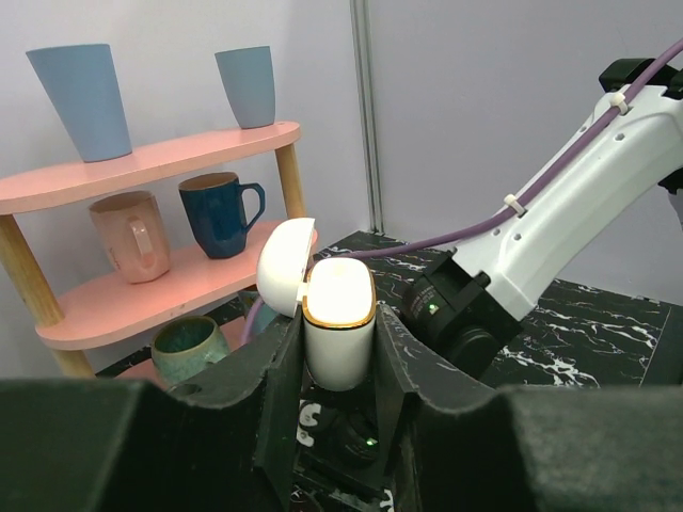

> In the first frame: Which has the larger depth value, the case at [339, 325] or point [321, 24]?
point [321, 24]
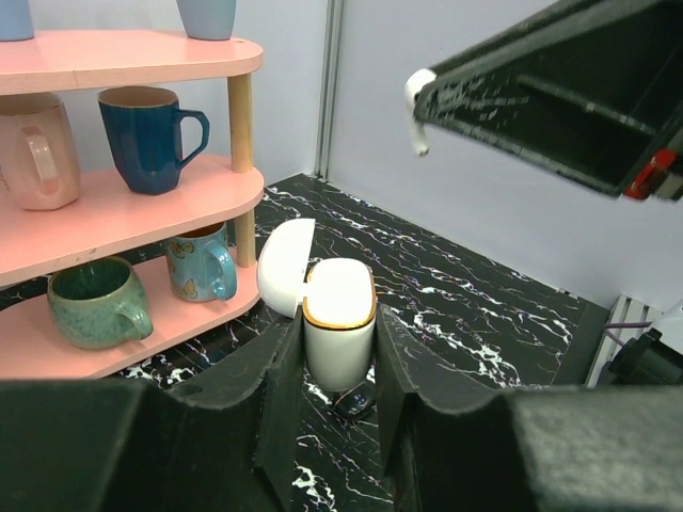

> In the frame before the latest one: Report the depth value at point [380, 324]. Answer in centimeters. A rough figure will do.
12
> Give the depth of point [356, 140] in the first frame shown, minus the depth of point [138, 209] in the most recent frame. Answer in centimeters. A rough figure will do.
58
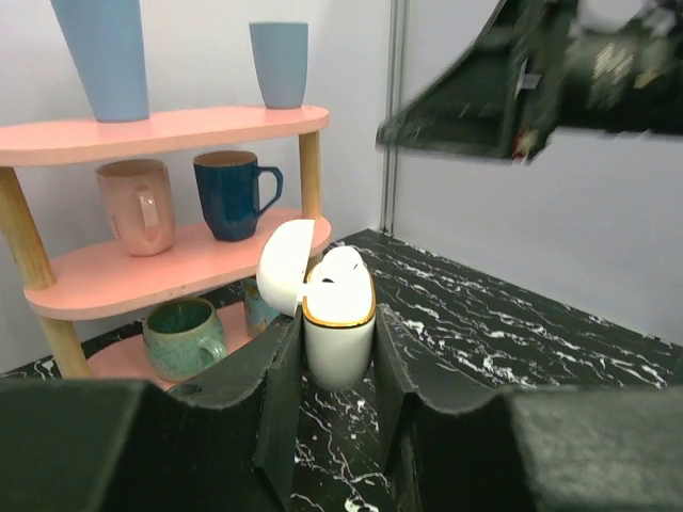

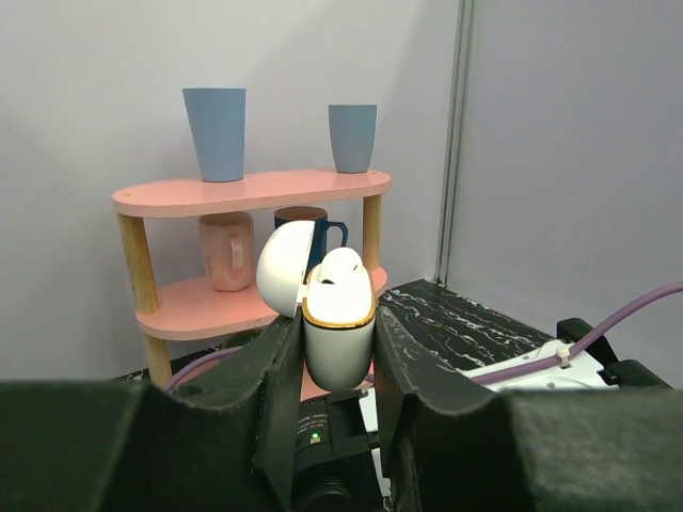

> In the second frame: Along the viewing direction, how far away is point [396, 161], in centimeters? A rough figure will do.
95
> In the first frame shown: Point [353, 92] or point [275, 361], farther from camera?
point [353, 92]
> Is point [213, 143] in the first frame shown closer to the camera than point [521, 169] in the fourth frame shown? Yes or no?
yes
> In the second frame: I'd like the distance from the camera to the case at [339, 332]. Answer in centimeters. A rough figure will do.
12
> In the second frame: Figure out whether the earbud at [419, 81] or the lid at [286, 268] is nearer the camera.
lid
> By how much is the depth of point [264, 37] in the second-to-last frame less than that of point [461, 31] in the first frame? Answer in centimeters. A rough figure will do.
28
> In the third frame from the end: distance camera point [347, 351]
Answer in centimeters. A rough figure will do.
12
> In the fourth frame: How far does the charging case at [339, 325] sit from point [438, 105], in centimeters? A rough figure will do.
100
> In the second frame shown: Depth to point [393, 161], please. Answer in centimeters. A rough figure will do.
96
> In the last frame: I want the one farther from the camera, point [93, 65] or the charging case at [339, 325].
point [93, 65]
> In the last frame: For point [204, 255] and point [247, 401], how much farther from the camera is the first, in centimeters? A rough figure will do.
56
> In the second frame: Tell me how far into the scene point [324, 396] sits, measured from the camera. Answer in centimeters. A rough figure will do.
53
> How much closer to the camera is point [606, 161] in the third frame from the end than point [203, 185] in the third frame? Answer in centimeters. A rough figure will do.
38
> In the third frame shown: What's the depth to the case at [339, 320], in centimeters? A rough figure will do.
12
